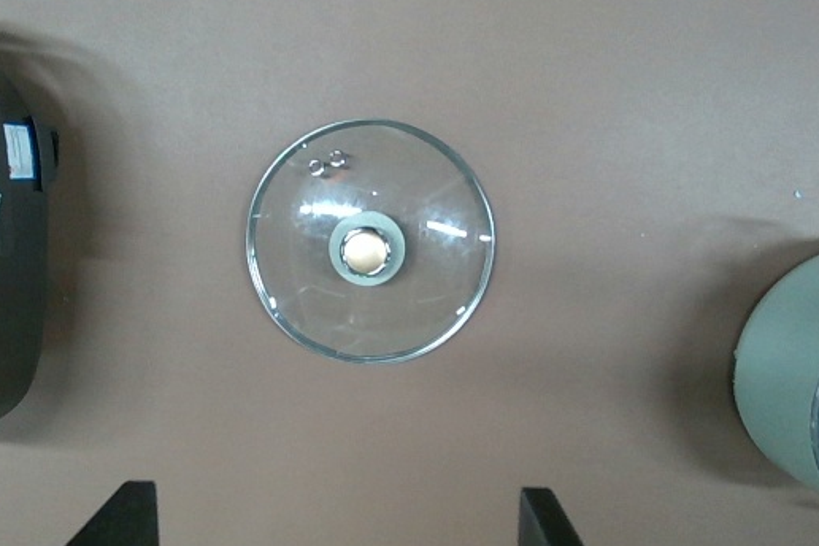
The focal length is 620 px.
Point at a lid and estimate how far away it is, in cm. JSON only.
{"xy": [370, 245], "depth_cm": 54.8}
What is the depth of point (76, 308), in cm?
62.4
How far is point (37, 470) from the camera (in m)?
0.659
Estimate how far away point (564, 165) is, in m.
0.588
